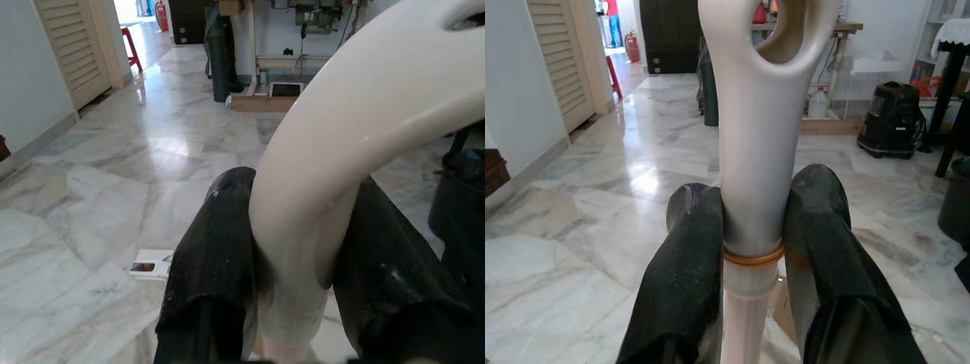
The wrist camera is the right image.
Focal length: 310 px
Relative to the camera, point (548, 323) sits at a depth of 93.5 cm.
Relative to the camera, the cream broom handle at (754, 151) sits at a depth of 7.6 cm.
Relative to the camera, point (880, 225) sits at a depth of 132.2 cm.
